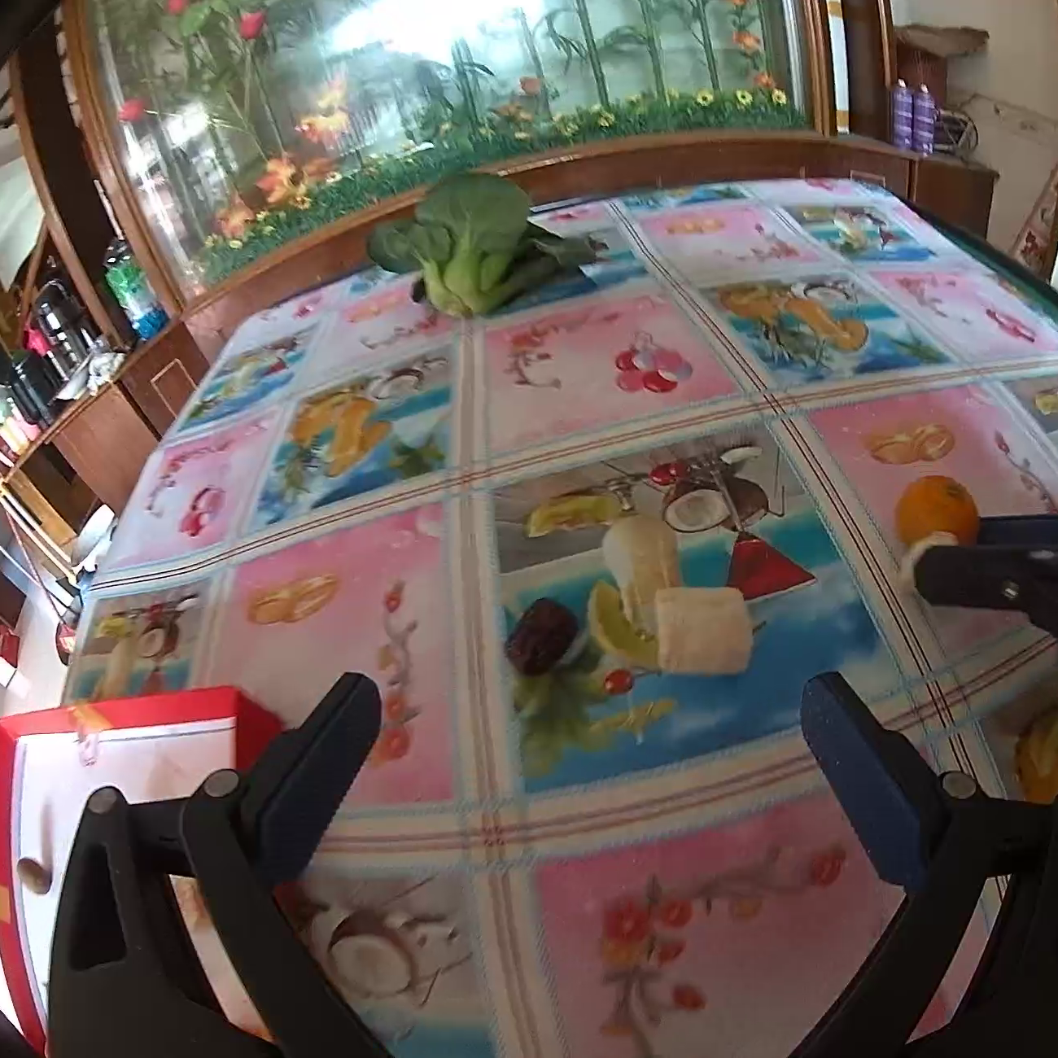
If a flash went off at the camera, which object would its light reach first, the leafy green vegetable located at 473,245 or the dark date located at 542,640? The dark date
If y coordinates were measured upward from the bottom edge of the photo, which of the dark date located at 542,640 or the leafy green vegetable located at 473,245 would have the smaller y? The dark date
